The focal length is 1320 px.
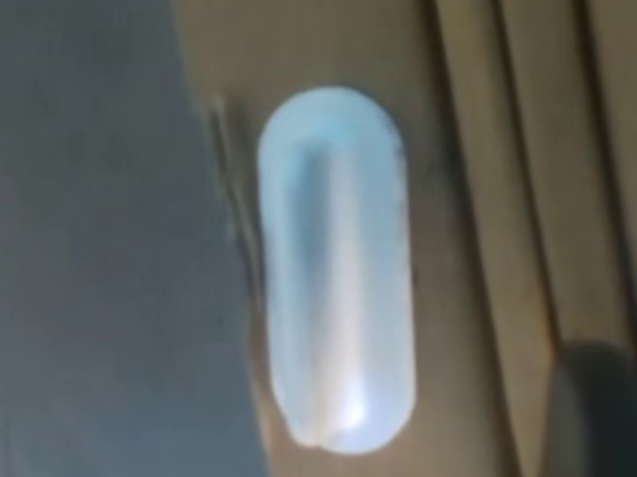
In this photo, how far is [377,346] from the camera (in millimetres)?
131

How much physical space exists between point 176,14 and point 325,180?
0.025m

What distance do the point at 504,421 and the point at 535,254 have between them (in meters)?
0.018

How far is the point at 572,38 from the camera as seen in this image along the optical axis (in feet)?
0.392

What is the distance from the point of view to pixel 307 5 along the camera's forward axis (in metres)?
0.129

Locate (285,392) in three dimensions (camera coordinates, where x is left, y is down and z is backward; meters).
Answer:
(0.003, 0.016, -0.136)

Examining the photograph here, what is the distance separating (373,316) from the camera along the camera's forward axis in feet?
0.428

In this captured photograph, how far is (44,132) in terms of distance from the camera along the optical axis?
0.497ft

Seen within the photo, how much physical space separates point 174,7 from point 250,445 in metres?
0.050

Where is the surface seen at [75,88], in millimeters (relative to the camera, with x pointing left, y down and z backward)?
(28, -17, -148)

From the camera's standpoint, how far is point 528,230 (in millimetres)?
126

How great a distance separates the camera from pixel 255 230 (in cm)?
13.6

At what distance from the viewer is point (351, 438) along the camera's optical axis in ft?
0.442

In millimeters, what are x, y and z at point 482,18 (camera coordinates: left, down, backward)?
(-15, -20, -123)

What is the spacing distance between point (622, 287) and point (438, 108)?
0.024 m

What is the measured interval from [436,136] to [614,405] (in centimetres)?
3.7

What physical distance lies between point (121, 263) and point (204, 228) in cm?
1.3

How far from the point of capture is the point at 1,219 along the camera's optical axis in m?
0.157
